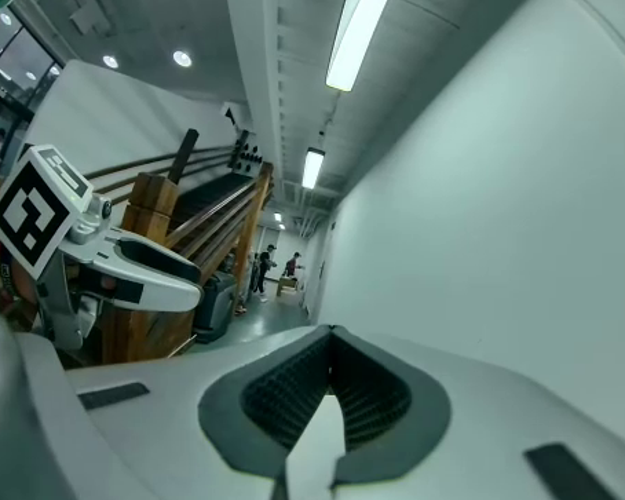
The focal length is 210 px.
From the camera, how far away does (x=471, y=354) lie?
47.3 centimetres

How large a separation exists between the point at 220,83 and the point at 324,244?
3.690 meters

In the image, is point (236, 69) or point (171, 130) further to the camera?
point (236, 69)

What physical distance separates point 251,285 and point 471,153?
3645 mm

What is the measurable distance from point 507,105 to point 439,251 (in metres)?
0.591

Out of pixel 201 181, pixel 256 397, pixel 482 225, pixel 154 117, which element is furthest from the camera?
pixel 201 181

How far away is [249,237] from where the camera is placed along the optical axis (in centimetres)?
277.7

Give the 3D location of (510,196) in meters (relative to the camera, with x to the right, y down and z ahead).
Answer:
(0.557, -0.140, 0.425)

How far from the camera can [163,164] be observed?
2.426m

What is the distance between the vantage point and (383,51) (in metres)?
0.975

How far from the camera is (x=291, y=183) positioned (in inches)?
138.28

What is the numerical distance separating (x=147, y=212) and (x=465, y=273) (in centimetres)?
132.0

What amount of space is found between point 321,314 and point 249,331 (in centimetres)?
95.6

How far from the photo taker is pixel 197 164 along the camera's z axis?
3174mm

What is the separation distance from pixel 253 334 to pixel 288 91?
2.727 meters

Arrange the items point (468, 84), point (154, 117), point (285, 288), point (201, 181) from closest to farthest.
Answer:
point (468, 84)
point (154, 117)
point (201, 181)
point (285, 288)

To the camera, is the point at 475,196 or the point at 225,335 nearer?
the point at 475,196

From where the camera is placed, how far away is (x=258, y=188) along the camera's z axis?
2.740 m

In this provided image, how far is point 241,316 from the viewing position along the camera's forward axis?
302.9cm

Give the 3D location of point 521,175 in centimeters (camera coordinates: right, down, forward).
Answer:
(57.3, -19.2, 38.6)

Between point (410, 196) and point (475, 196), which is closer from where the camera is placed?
point (475, 196)

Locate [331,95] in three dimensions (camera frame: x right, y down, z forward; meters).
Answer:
(0.142, -1.353, 1.531)

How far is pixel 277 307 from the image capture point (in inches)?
153.09
